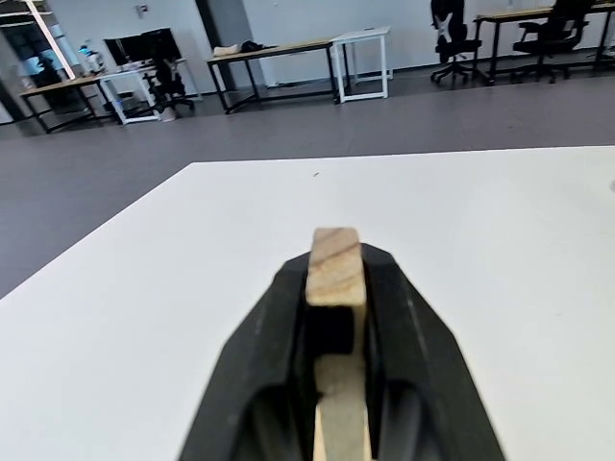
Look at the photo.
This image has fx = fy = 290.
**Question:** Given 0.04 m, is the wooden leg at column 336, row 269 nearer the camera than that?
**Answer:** No.

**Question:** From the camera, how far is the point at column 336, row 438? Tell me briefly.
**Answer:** It's about 0.082 m away.

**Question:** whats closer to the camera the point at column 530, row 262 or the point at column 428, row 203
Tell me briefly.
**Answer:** The point at column 530, row 262.

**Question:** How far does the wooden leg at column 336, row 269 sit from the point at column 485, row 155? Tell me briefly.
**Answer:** Estimated: 0.440 m.

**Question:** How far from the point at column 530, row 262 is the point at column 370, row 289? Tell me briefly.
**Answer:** ~0.245 m

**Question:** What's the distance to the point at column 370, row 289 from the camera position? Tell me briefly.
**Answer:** It's 0.069 m away.

